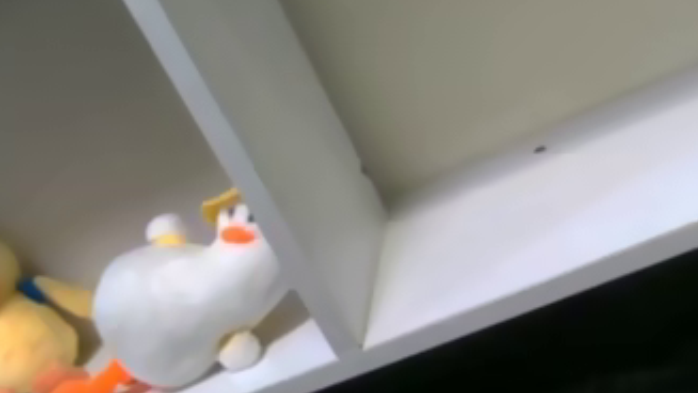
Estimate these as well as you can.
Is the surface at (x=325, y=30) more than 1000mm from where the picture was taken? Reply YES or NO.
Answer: NO
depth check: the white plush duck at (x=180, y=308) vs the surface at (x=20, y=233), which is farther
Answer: The surface at (x=20, y=233)
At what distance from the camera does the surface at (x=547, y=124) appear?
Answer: 480mm
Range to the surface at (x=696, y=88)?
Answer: 413mm
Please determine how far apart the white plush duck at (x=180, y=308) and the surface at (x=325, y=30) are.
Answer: 209mm
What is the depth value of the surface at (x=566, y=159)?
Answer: 410mm
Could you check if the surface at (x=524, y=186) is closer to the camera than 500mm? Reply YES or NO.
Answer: YES
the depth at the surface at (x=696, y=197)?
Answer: 297mm
